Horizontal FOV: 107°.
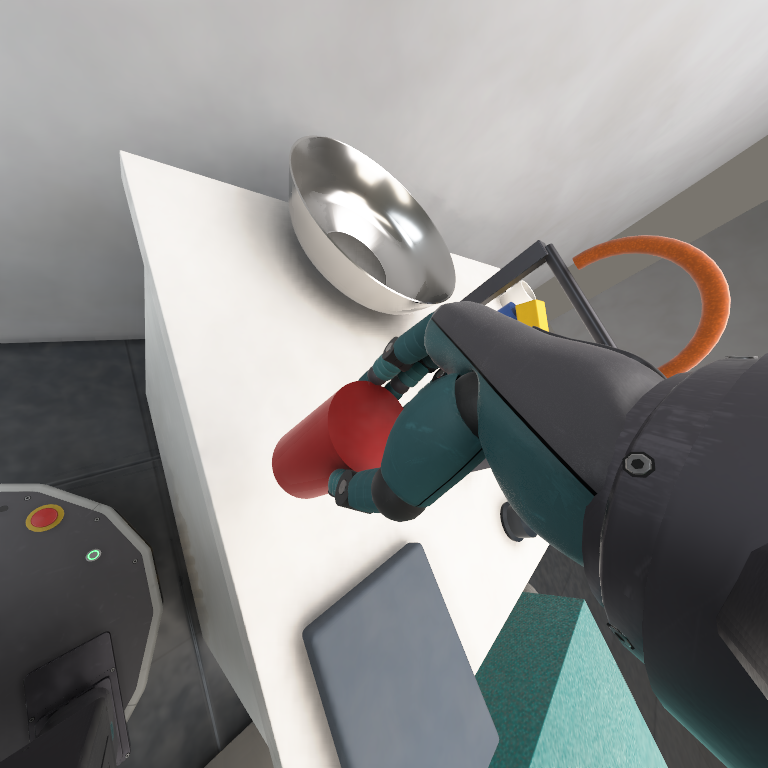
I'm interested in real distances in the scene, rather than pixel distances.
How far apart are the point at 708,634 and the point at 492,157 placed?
110.7cm

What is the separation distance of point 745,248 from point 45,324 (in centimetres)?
518.6

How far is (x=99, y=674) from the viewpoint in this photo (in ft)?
1.631

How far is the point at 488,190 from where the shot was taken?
960mm

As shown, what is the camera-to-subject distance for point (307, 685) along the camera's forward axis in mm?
255

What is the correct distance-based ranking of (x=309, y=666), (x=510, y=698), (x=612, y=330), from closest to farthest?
(x=309, y=666)
(x=510, y=698)
(x=612, y=330)

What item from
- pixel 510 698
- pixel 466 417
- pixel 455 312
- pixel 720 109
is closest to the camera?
pixel 466 417

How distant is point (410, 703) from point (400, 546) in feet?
0.446

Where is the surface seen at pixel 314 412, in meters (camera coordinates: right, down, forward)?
(-0.044, 0.018, 0.179)

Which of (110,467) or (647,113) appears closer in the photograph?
(110,467)

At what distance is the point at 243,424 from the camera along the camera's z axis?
31.3 centimetres

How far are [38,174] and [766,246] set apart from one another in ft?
16.445

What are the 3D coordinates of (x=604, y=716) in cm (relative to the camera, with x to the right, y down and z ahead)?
(53.8, 81.2, 68.5)

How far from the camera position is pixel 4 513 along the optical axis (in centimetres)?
51.0

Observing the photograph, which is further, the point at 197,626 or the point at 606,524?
the point at 197,626

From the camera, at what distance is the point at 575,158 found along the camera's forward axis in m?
0.983

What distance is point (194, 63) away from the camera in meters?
0.438

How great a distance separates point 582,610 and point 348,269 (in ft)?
3.607

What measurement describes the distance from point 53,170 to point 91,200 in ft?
0.204

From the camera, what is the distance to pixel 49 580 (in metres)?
0.510

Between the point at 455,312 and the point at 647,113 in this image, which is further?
the point at 647,113

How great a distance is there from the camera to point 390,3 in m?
0.461

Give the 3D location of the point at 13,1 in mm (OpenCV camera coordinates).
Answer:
(-446, -460, 337)
